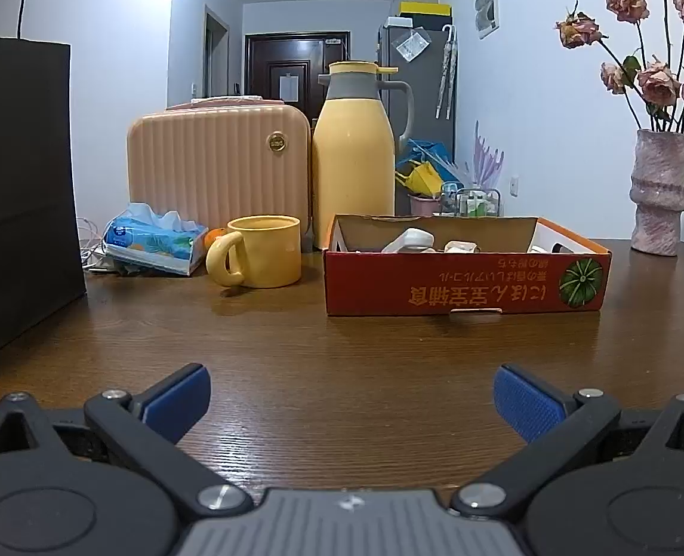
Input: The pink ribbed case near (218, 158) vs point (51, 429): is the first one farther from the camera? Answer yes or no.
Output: Yes
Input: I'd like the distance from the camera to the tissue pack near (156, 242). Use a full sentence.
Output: The tissue pack near (156, 242) sits 22.8 in from the camera.
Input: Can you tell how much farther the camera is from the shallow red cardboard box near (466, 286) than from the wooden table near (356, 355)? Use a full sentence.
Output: The shallow red cardboard box near (466, 286) is farther from the camera than the wooden table near (356, 355) by 2.6 in.
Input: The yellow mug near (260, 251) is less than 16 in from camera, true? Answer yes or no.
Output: No
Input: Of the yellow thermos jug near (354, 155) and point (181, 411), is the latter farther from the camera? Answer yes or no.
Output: No
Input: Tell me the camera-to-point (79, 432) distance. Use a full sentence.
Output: The distance between the lens and point (79, 432) is 3.3 in.
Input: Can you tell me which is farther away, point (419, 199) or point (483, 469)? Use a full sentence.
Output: Looking at point (419, 199) and point (483, 469), the one further back is point (419, 199).
